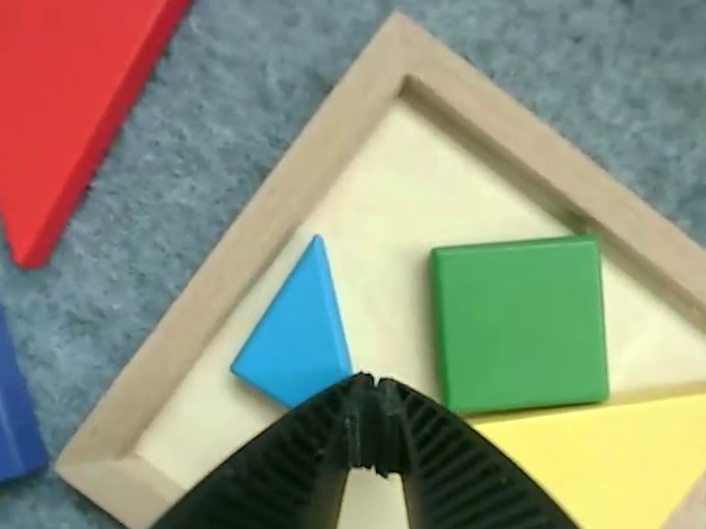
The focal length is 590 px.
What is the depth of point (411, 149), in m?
0.130
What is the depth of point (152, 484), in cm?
12.6
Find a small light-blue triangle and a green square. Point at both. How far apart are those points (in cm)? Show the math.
Small light-blue triangle: at (294, 355), depth ≈ 12.6 cm
Green square: at (517, 305), depth ≈ 12.3 cm
Offset in the image plane ≈ 4.8 cm
Depth offset = 12.6 − 12.3 = 0.3 cm
Distance = √(offset in the image plane² + depth offset²) = √(4.8² + 0.3²) = 4.8 cm
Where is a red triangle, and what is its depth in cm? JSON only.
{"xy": [73, 38], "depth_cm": 12.2}
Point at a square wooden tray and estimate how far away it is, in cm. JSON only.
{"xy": [418, 157], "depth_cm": 13.0}
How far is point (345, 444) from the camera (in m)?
0.106
